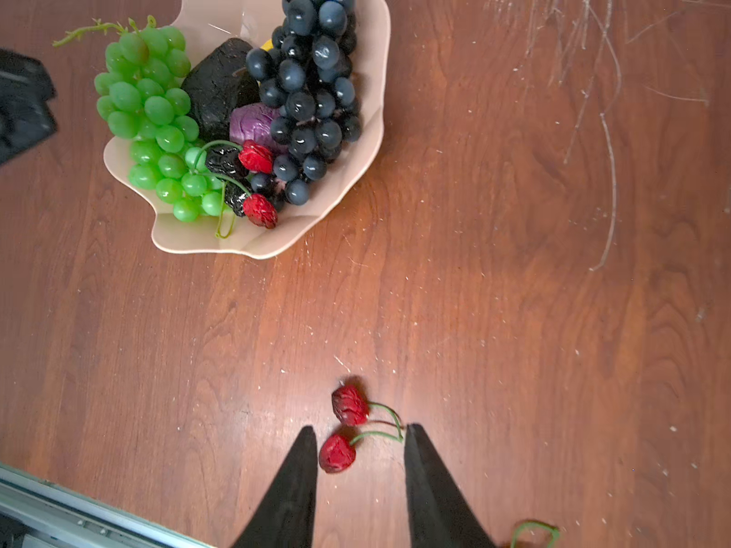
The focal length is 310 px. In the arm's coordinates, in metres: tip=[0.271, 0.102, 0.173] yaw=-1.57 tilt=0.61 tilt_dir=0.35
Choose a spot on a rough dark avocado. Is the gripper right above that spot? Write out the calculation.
Rough dark avocado: pixel (219, 84)
Going straight down, the gripper lands at: (404, 351)
Error right in the picture ≈ -0.144 m
Error up in the picture ≈ 0.207 m
Picture right, in the arm's axes = (cos(yaw), sin(yaw)) = (cos(-1.57), sin(-1.57)) = (0.001, -1.000)
Picture up, in the arm's axes = (-sin(yaw), cos(yaw)) = (1.000, 0.001)
Move = error right × picture right + error up × picture up = -0.144 × (0.001, -1.000) + 0.207 × (1.000, 0.001) = (0.207, 0.144) m
New position = tip + move = (0.271, 0.102) + (0.207, 0.144) = (0.478, 0.246) m
Distance to move = √(0.207² + 0.144²) = 0.252 m
Lined up (within 0.02 m)? 0.252 ≥ 0.02, so no
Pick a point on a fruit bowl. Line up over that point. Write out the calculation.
Fruit bowl: pixel (209, 21)
Going straight down, the gripper lands at: (404, 351)
Error right in the picture ≈ -0.167 m
Error up in the picture ≈ 0.277 m
Picture right, in the arm's axes = (cos(yaw), sin(yaw)) = (cos(-1.57), sin(-1.57)) = (0.001, -1.000)
Picture up, in the arm's axes = (-sin(yaw), cos(yaw)) = (1.000, 0.001)
Move = error right × picture right + error up × picture up = -0.167 × (0.001, -1.000) + 0.277 × (1.000, 0.001) = (0.277, 0.167) m
New position = tip + move = (0.271, 0.102) + (0.277, 0.167) = (0.548, 0.269) m
Distance to move = √(0.277² + 0.167²) = 0.323 m
Lined up to begin with (within 0.02 m)? 0.323 ≥ 0.02, so no
